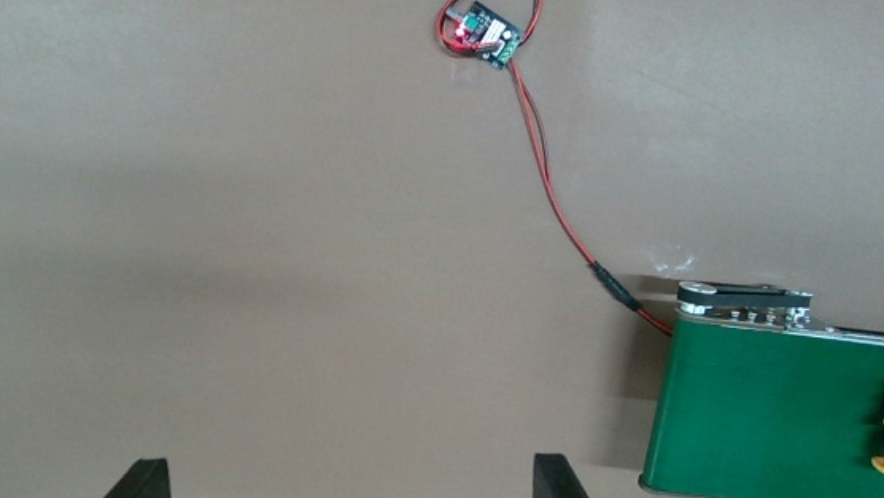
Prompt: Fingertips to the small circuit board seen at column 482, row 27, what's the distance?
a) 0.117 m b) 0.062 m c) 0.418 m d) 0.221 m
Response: c

